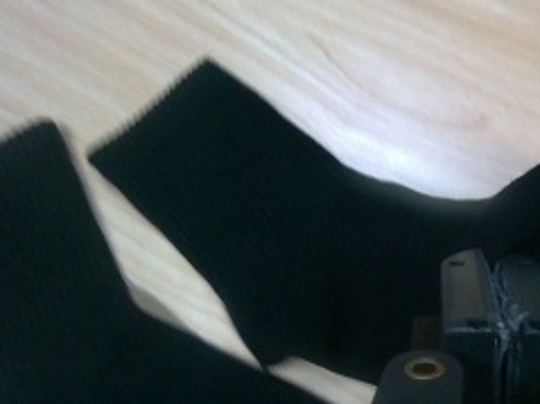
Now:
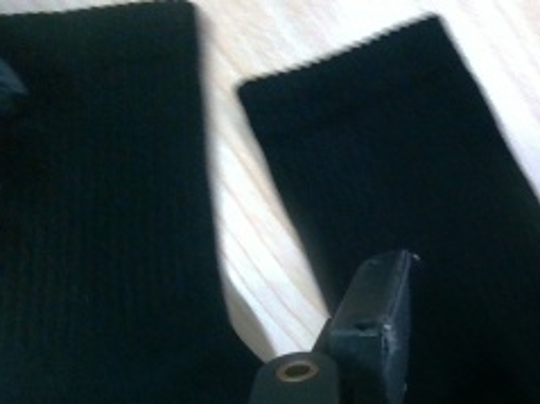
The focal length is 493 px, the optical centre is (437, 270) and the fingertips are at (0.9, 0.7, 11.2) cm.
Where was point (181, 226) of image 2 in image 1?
[87, 260]
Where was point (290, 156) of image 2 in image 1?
[140, 186]
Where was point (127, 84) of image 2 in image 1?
[26, 188]
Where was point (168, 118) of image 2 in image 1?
[58, 198]
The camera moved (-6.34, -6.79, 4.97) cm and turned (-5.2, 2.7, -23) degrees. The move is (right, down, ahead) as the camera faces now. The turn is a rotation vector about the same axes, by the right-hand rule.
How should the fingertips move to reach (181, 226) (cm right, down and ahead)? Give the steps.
Match in image 1: (87, 260)
Lens distortion: small
With the camera's turn undone = (87, 260) rotated by (5.2, -2.7, 23) degrees = (87, 66)
Shift in y = 66 − 226 = -160 px
Pixels from centre = 66 − 270 = -204 px
Depth = (focal length × move down − pixels from centre × move ahead) ÷ shift = (493 × (-6.79) − (-204) × 4.97) ÷ (-160) = (-3347.47 − (-1013.88)) ÷ (-160) = -2333.59 ÷ (-160) = 14.6 cm
Right of the camera = (x − centre x) × depth ÷ focal length = (181 − 437) × 14.6 ÷ 493 = -7.6 cm
Down from the camera = (y − centre y) × depth ÷ focal length = (226 − 270) × 14.6 ÷ 493 = -1.3 cm
Offset = (right, down, depth) − fingertips = (-7.6, -1.3, 14.6) − (0.9, 0.7, 11.2) = (-8.5, -2.0, 3.4) cm
Would the fingertips close on that exact spot? no
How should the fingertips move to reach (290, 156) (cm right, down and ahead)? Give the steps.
Match in image 1: (140, 186)
Lens distortion: small
With the camera's turn undone = (140, 186) rotated by (5.2, -2.7, 23) degrees = (168, 15)
Shift in y = 15 − 156 = -141 px
Pixels from centre = 15 − 270 = -255 px
Depth = (focal length × move down − pixels from centre × move ahead) ÷ shift = (493 × (-6.79) − (-255) × 4.97) ÷ (-141) = (-3347.47 − (-1267.35)) ÷ (-141) = -2080.12 ÷ (-141) = 14.8 cm
Right of the camera = (x − centre x) × depth ÷ focal length = (290 − 437) × 14.8 ÷ 493 = -4.4 cm
Down from the camera = (y − centre y) × depth ÷ focal length = (156 − 270) × 14.8 ÷ 493 = -3.4 cm
Offset = (right, down, depth) − fingertips = (-4.4, -3.4, 14.8) − (0.9, 0.7, 11.2) = (-5.3, -4.1, 3.6) cm
Would the fingertips close on that exact spot? no
